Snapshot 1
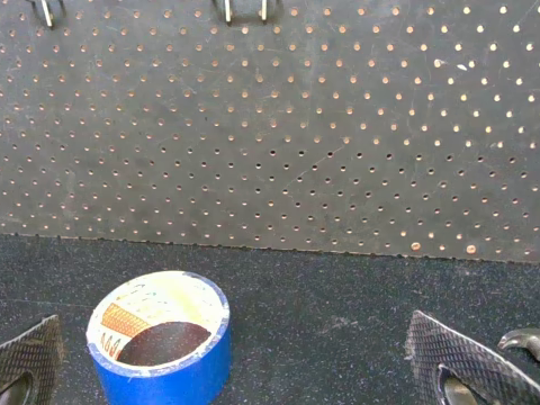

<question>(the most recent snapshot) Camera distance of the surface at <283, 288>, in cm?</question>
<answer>33 cm</answer>
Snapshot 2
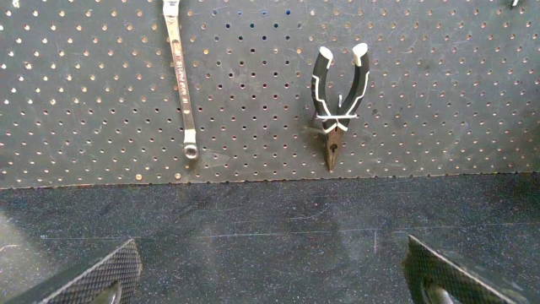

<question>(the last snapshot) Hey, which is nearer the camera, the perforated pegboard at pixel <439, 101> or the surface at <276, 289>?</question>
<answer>The surface at <276, 289></answer>
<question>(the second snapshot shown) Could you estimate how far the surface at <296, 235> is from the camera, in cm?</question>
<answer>30 cm</answer>
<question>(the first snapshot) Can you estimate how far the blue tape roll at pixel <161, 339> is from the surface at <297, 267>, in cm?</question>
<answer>14 cm</answer>
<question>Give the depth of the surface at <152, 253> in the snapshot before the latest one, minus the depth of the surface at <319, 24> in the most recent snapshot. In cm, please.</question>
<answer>7 cm</answer>
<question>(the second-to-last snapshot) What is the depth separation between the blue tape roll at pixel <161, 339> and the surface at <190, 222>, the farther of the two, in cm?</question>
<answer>9 cm</answer>
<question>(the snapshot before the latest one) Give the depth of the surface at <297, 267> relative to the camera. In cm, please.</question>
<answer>35 cm</answer>
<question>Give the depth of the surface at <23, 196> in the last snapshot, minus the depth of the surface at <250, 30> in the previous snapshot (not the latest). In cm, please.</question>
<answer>6 cm</answer>
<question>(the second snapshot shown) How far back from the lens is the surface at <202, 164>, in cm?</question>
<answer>36 cm</answer>
